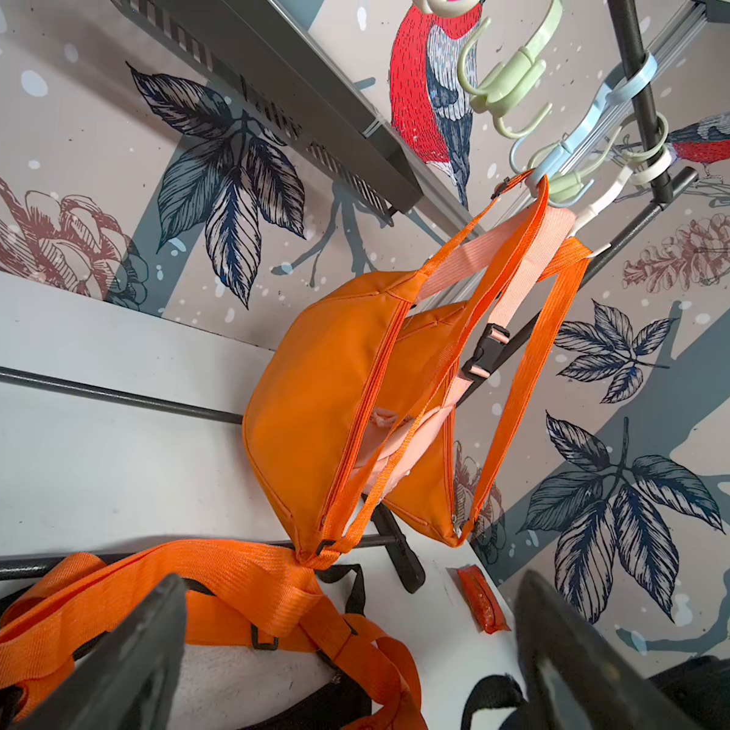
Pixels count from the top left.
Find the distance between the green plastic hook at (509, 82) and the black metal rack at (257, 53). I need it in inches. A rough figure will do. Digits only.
9

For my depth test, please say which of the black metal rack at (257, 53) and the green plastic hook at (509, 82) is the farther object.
black metal rack

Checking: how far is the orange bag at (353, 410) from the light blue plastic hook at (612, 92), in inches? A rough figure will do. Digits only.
14

